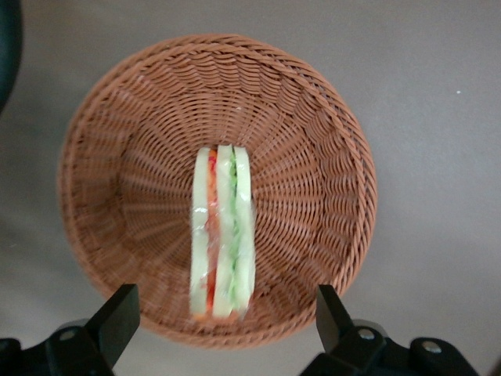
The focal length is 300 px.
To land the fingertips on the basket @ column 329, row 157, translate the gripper 8.5 cm to the right, 6.4 cm up and 13.6 cm forward.
